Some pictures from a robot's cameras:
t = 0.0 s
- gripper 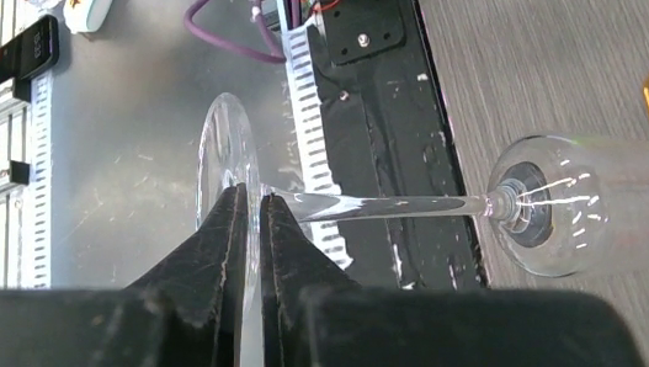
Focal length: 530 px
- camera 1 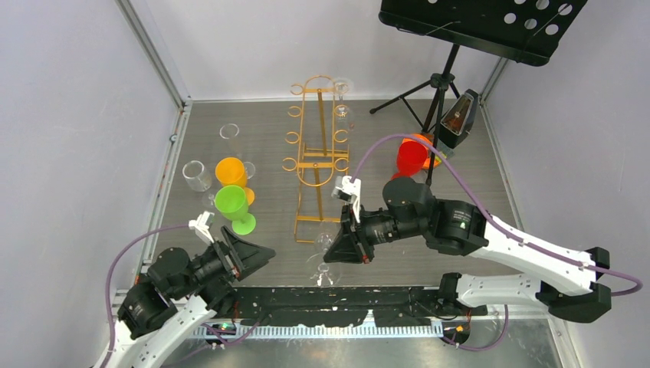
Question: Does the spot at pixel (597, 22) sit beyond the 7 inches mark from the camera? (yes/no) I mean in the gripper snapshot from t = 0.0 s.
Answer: yes

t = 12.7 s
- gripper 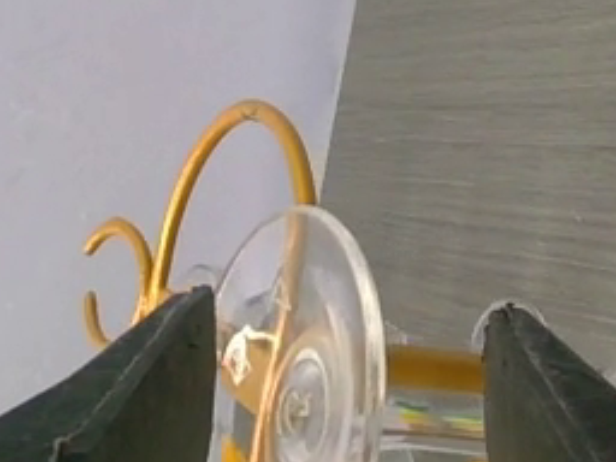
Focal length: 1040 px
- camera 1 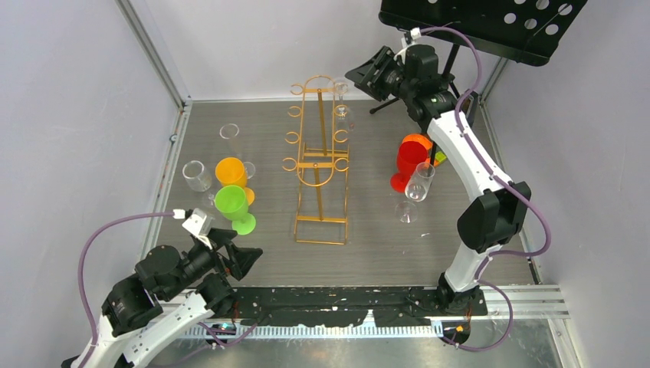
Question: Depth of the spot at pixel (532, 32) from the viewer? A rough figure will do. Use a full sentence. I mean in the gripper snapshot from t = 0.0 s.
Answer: Relative to the camera, the spot at pixel (532, 32) sits at a depth of 17 inches.

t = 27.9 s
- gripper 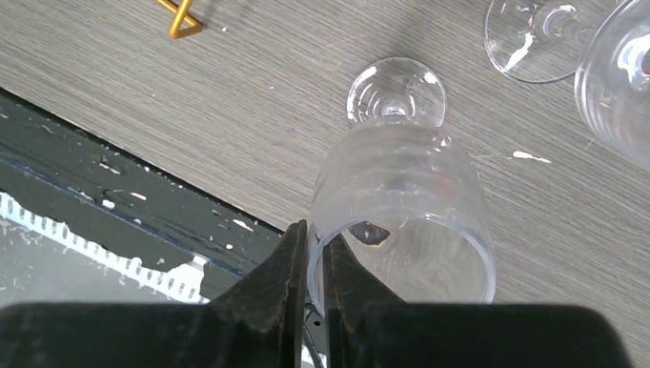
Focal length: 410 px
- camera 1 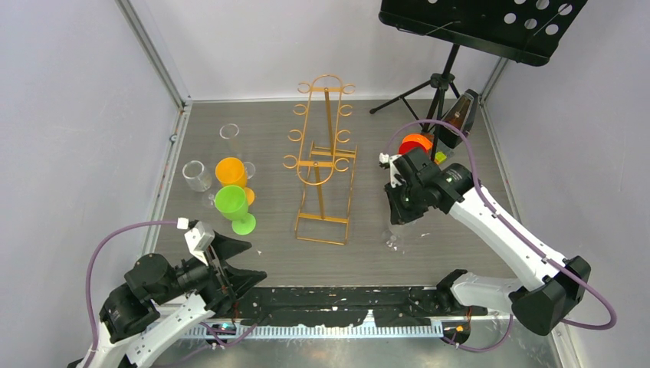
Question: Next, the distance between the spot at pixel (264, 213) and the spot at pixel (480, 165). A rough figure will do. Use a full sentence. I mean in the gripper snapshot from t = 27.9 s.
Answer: The spot at pixel (480, 165) lies at a distance from the spot at pixel (264, 213) of about 7 inches.

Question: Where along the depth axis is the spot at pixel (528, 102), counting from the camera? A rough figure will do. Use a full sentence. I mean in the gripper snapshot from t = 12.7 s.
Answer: The camera is separated from the spot at pixel (528, 102) by 25 inches.

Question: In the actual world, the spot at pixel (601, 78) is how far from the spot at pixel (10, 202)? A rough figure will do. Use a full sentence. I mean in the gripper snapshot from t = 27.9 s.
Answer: The spot at pixel (10, 202) lies at a distance from the spot at pixel (601, 78) of about 19 inches.

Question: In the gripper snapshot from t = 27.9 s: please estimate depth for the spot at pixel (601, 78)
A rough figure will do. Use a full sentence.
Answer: The distance from the camera to the spot at pixel (601, 78) is 10 inches.

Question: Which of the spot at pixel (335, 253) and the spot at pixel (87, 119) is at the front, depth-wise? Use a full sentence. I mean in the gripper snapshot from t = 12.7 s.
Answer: Of the spot at pixel (335, 253) and the spot at pixel (87, 119), the one in front from the camera's view is the spot at pixel (335, 253).

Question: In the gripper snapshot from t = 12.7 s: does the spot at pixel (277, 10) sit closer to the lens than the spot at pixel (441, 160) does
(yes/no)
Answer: no

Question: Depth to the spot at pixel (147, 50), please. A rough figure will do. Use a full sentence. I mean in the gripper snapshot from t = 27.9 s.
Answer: Seen from the camera, the spot at pixel (147, 50) lies at a depth of 12 inches.

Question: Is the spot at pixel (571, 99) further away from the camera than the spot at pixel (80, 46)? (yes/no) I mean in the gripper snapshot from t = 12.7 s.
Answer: no

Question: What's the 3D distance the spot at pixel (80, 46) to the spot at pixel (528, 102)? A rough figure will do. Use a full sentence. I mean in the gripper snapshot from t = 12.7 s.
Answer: distance from the spot at pixel (80, 46) to the spot at pixel (528, 102) is roughly 14 inches

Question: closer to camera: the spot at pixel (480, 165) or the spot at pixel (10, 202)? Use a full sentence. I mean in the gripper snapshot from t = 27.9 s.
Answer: Of the spot at pixel (480, 165) and the spot at pixel (10, 202), the shallower in depth is the spot at pixel (480, 165).

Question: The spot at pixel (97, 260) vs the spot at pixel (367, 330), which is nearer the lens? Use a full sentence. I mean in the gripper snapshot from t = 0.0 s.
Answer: Of the spot at pixel (97, 260) and the spot at pixel (367, 330), nearest the camera position is the spot at pixel (367, 330).

